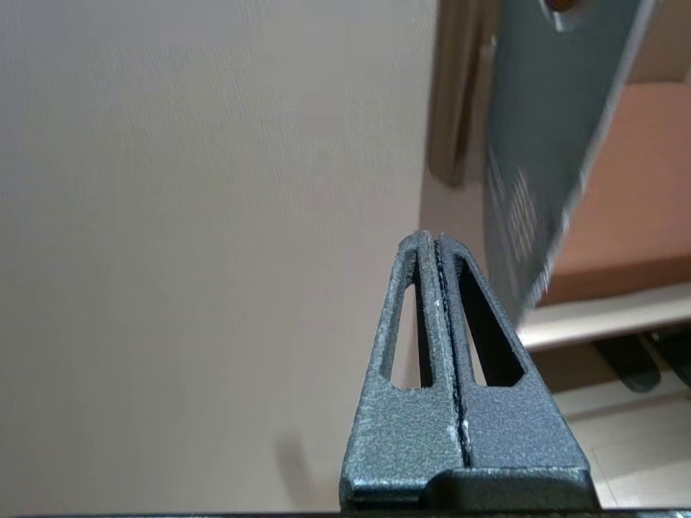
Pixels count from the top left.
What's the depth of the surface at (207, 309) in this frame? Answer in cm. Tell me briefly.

From the lens, the surface at (207, 309) is about 32.4 cm away.

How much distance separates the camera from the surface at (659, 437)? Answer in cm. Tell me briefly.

The estimated depth of the surface at (659, 437) from the camera is 96.1 cm.

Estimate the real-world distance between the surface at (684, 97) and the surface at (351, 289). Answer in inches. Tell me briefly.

The straight-line distance between the surface at (684, 97) and the surface at (351, 289) is 37.4 in.

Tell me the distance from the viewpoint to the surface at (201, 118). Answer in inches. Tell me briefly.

From where the picture was taken, the surface at (201, 118) is about 8.8 in away.

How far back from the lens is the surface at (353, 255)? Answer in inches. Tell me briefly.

The camera is separated from the surface at (353, 255) by 12.2 in.

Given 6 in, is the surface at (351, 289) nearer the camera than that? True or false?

false

